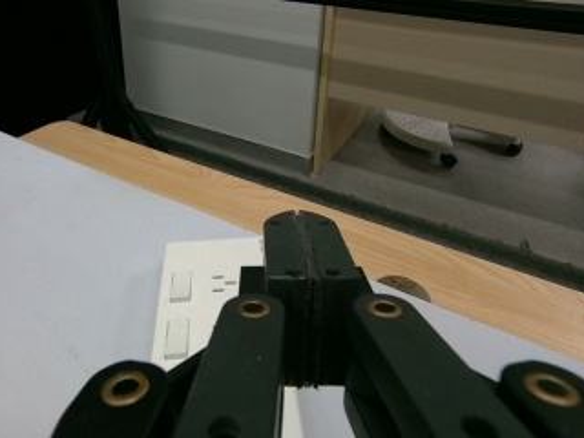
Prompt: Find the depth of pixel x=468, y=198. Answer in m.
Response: 1.546 meters from the camera.

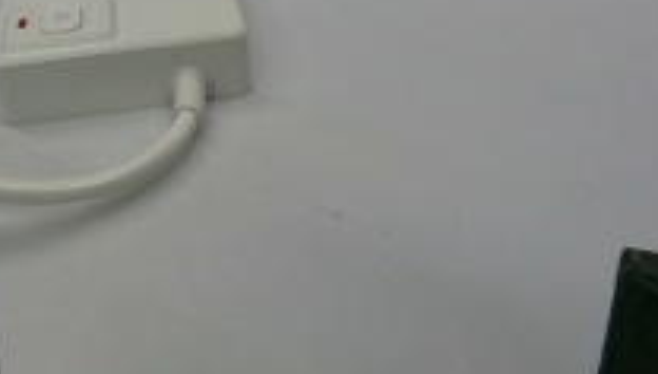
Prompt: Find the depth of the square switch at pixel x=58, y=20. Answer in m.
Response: 0.228 meters from the camera.

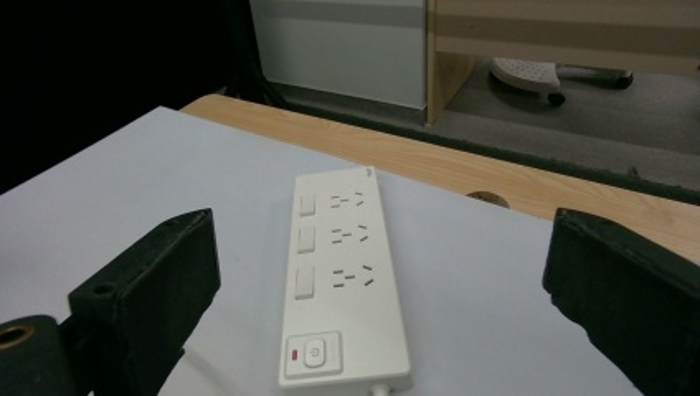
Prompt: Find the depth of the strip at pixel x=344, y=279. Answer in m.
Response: 0.275 meters from the camera.

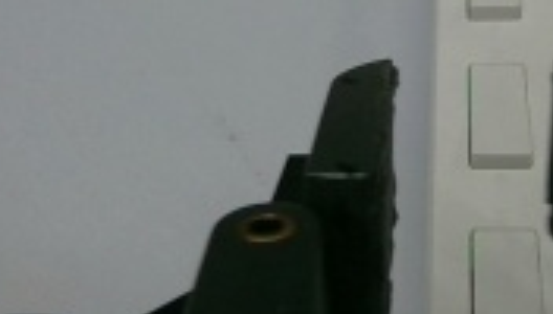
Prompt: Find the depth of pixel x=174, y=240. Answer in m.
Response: 0.185 meters from the camera.

